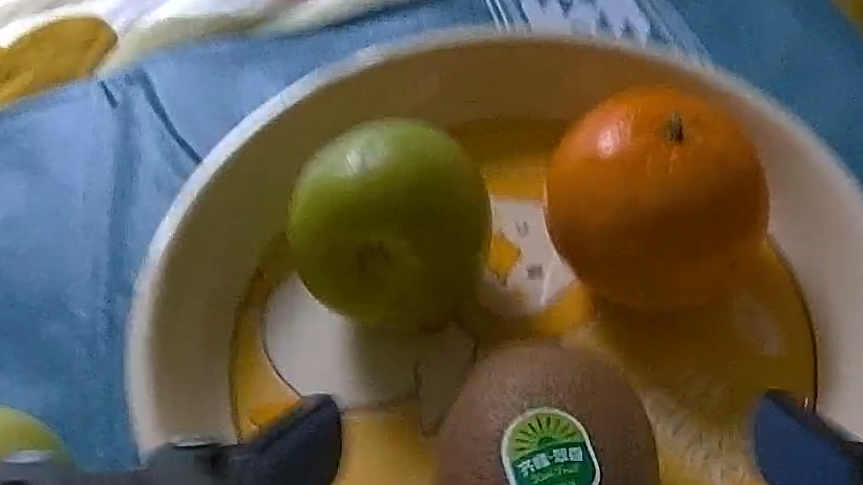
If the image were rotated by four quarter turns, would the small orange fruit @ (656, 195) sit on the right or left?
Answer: Right
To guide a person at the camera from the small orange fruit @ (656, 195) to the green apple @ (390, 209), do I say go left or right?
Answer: Left
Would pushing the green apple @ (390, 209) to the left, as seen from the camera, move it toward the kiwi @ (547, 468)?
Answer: No
